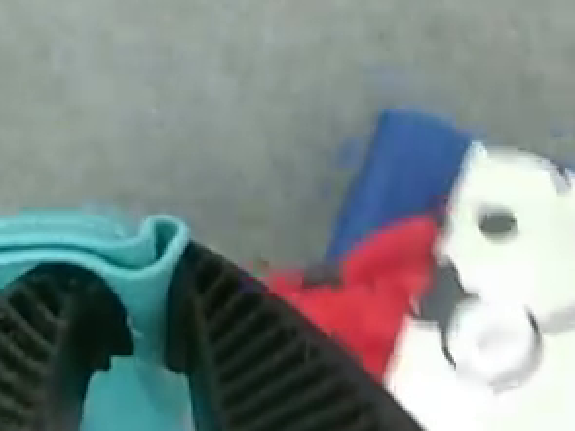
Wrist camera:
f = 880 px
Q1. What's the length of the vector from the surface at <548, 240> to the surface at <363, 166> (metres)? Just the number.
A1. 0.071

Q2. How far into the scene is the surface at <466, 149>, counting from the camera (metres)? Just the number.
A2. 0.306

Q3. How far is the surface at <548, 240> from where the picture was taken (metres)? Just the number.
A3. 0.273

